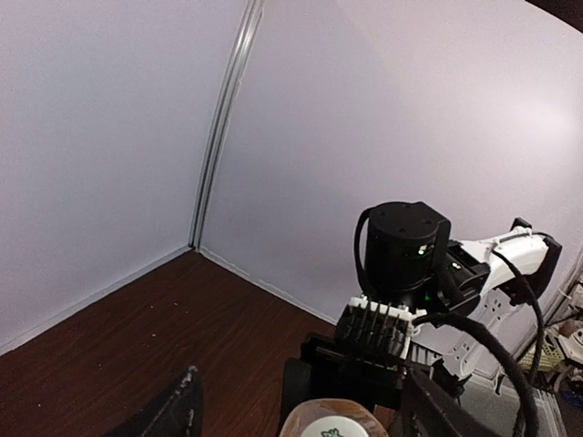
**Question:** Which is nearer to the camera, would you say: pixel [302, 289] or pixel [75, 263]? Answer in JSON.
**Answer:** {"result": "pixel [75, 263]"}

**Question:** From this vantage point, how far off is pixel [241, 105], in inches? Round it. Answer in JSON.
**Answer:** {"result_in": 31}

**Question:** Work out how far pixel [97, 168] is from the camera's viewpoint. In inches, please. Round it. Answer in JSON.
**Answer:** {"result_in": 20}

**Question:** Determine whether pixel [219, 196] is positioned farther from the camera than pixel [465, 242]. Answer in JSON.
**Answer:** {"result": true}

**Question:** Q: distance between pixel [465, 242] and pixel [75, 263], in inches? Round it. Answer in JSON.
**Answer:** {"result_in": 27}

